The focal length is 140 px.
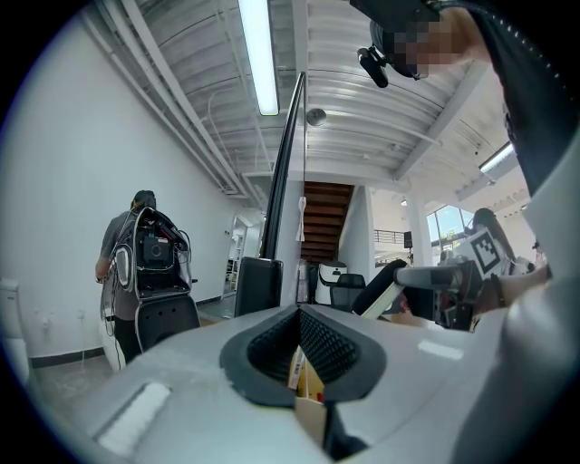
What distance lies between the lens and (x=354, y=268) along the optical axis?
7.568 ft

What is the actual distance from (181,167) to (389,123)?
2.753 meters

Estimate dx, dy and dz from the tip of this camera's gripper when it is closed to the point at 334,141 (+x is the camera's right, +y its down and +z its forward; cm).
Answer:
(58.5, -137.3, 157.1)

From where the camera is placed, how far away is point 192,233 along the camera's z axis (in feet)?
6.626

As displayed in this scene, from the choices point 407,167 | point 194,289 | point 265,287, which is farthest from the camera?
point 194,289

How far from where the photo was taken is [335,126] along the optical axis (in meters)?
1.445

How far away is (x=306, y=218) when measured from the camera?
118.79 inches

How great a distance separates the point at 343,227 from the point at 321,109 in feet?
8.020

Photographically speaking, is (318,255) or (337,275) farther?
(318,255)

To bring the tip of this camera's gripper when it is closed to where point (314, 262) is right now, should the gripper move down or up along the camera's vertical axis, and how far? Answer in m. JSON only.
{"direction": "down", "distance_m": 0.661}

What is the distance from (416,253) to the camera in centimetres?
174.8

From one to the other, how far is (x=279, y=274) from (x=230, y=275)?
3837 millimetres

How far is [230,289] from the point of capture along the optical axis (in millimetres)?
3344

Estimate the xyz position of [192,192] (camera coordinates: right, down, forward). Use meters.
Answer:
(-1.652, -0.694, 1.908)

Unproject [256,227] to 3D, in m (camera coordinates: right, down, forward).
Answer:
(-0.968, -0.204, 3.596)

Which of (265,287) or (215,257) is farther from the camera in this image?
(215,257)

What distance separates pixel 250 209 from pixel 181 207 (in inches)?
75.55

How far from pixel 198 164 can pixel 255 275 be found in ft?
8.791

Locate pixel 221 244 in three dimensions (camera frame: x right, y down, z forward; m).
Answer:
(-1.637, 0.221, 2.927)

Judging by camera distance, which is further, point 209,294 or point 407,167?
point 209,294

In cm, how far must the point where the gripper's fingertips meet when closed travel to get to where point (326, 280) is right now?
253.1

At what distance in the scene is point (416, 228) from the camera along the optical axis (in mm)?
1804

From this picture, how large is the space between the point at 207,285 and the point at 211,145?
2.497 metres

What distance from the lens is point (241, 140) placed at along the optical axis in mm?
1795

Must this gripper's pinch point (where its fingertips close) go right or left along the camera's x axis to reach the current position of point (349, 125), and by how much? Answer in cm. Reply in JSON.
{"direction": "right", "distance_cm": 70.6}

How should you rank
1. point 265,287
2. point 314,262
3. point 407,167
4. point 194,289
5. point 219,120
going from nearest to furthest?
point 265,287 → point 219,120 → point 407,167 → point 194,289 → point 314,262

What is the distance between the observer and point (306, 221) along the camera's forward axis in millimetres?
3014
